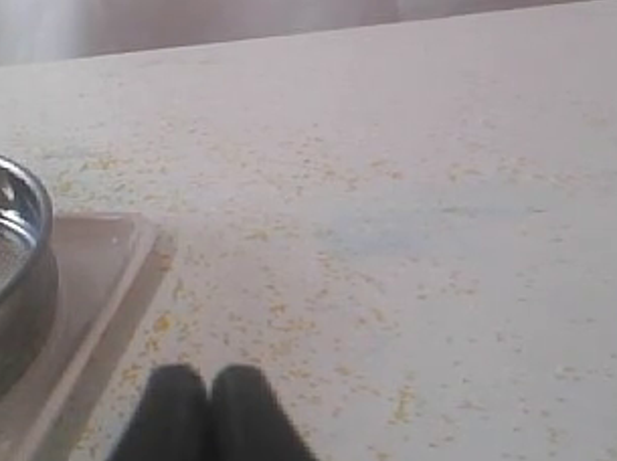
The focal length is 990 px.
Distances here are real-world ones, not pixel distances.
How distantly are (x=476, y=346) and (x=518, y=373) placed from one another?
21mm

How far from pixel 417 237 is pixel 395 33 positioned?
26.3 cm

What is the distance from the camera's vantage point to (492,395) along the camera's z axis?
38.6 cm

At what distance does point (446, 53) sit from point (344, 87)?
7.5 centimetres

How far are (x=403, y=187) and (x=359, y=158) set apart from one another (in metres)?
0.041

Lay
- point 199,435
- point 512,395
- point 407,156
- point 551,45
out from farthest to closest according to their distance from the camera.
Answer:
point 551,45
point 407,156
point 512,395
point 199,435

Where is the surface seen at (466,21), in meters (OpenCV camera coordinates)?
(0.108, -0.145, 0.704)

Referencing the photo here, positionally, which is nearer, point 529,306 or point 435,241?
point 529,306

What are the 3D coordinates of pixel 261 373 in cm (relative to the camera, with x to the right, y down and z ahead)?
(-1.9, 5.8, 41.1)

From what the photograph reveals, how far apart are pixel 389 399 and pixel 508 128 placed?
0.225 metres

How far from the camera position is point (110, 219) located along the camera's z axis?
528 mm

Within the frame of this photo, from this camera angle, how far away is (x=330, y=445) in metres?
0.372

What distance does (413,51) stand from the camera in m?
0.671

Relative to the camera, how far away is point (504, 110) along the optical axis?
1.908 ft

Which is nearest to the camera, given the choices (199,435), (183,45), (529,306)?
(199,435)

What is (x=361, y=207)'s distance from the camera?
1.677 ft

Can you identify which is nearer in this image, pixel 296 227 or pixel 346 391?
pixel 346 391

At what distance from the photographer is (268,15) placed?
0.799m

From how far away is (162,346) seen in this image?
0.432 m

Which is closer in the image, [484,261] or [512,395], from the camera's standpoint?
[512,395]

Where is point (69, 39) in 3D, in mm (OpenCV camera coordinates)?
(-202, -162, 823)

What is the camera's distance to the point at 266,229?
1.650 feet
